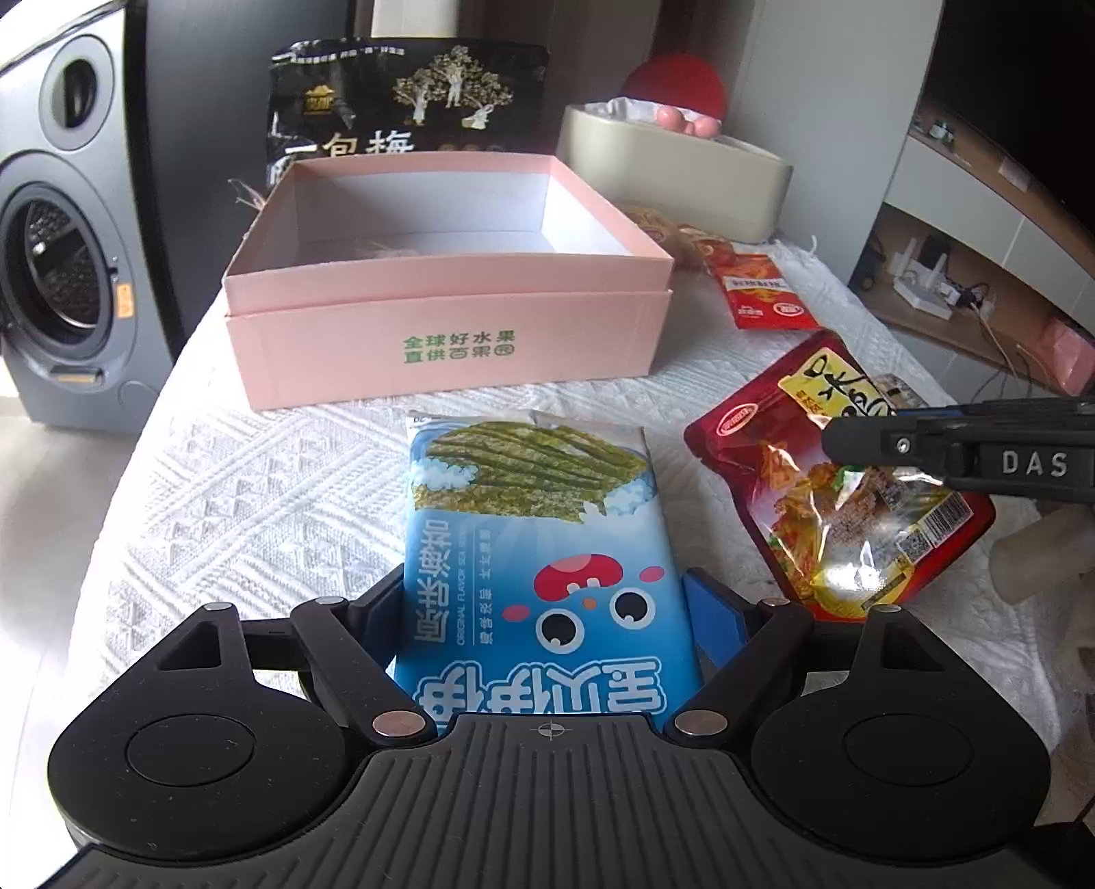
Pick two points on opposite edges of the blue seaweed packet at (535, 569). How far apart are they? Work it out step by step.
Physical size ≈ 7.5 cm
Opposite edges: (404, 570), (675, 568)
Size in pixels = √((675 - 404)² + (570 - 568)²) = 271 px
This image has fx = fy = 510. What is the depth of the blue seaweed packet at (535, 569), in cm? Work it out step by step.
Distance = focal length × physical size / size in pixels = 510 × 7.5 / 271 = 14.1 cm
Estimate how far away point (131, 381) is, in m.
0.697
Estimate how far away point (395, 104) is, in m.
0.337
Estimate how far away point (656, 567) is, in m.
0.140
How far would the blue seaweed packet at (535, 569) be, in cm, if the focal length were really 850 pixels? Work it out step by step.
Distance = focal length × physical size / size in pixels = 850 × 7.5 / 271 = 23.5 cm
